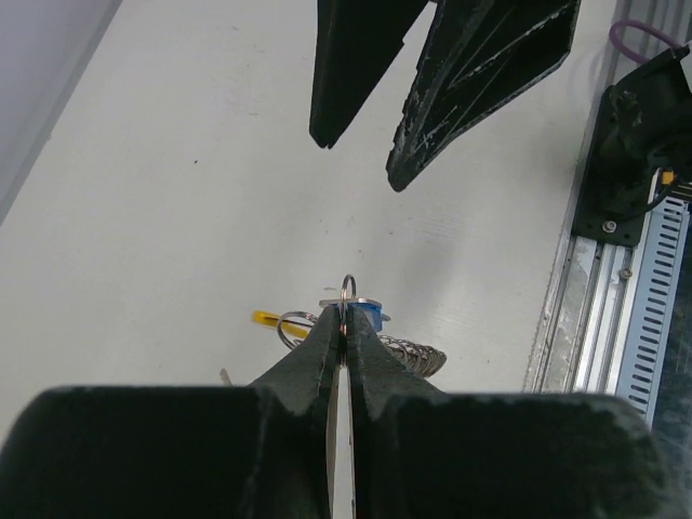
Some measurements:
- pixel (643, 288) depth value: 45.6 centimetres
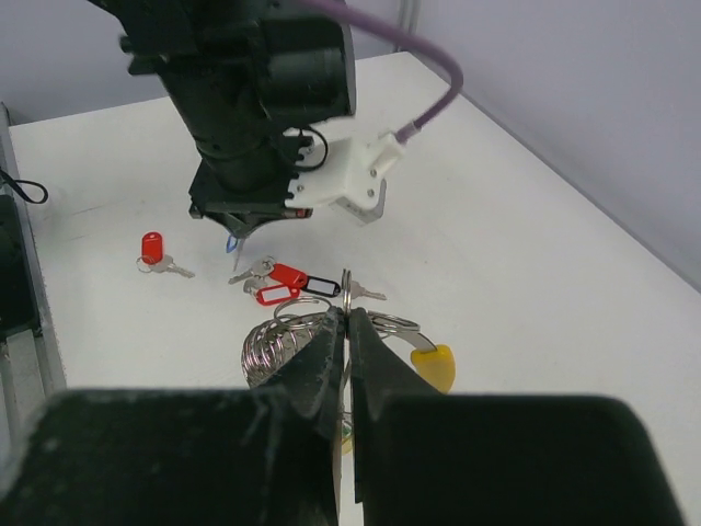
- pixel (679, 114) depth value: 53.0 centimetres
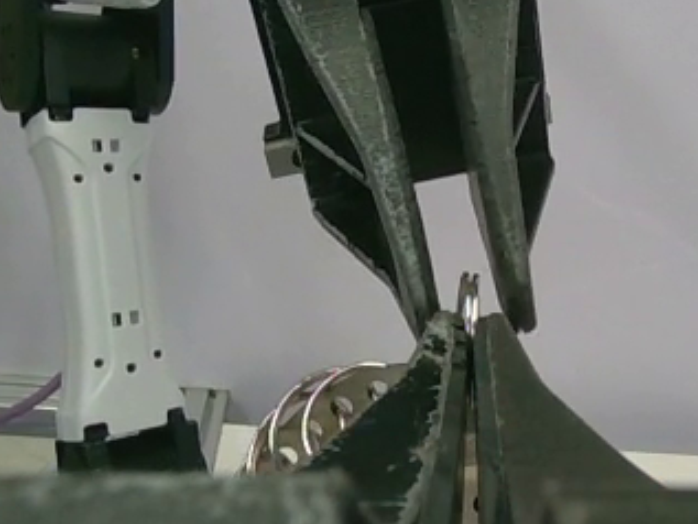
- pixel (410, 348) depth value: 88.2 centimetres
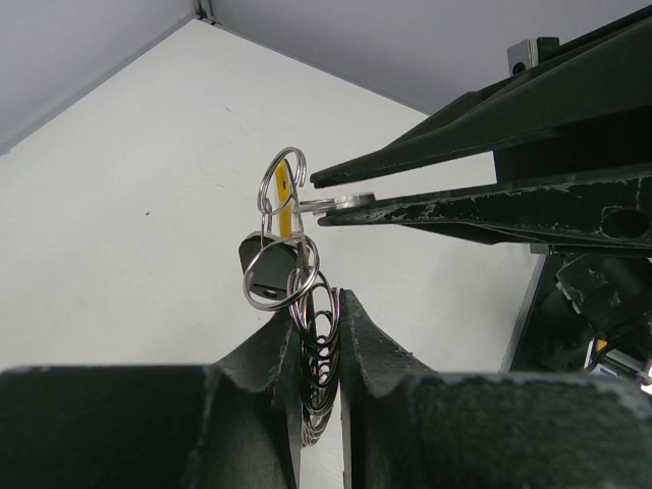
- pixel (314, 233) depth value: 51.4 centimetres
